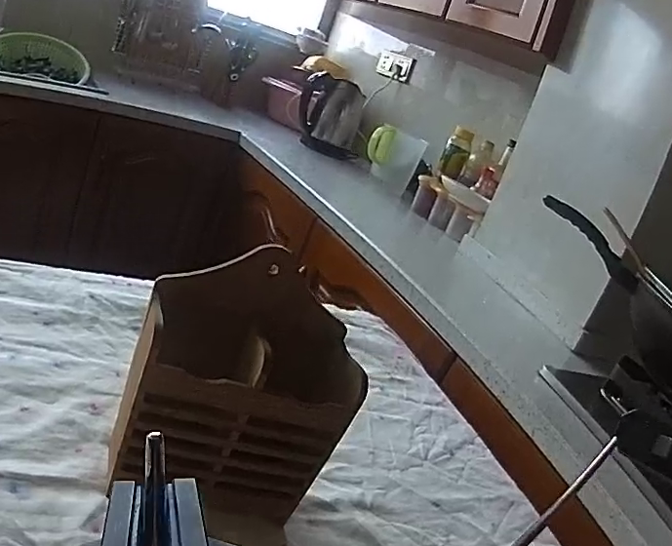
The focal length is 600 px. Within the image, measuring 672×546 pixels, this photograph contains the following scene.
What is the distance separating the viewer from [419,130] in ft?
5.874

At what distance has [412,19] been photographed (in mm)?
1599

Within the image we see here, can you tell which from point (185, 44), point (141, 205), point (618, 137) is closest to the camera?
point (618, 137)

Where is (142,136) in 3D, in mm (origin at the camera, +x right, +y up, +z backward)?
(-454, 342, -1392)

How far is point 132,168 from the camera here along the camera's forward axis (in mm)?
1417

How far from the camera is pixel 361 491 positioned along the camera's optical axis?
1.663 ft

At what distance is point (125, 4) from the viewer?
1586 mm

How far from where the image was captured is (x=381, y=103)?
1.950 meters

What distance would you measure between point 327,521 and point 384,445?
147 mm

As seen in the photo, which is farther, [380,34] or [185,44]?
[380,34]

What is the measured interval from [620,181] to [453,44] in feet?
2.883

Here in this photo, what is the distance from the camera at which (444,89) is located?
173.1 cm

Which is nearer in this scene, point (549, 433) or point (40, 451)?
point (40, 451)

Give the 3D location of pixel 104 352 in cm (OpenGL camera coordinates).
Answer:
(-21.0, -7.2, -51.8)

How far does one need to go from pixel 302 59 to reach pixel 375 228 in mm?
1155

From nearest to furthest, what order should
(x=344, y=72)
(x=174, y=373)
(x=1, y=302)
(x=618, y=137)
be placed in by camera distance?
(x=174, y=373), (x=1, y=302), (x=618, y=137), (x=344, y=72)

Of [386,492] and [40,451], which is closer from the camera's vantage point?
[40,451]

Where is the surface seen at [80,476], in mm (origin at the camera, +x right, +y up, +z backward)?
(-174, -142, -374)

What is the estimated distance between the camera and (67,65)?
1.482 m

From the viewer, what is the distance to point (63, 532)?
32.6 centimetres

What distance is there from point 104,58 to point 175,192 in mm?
583

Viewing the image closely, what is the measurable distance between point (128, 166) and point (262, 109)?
0.705 metres

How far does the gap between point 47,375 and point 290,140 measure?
129.9 cm
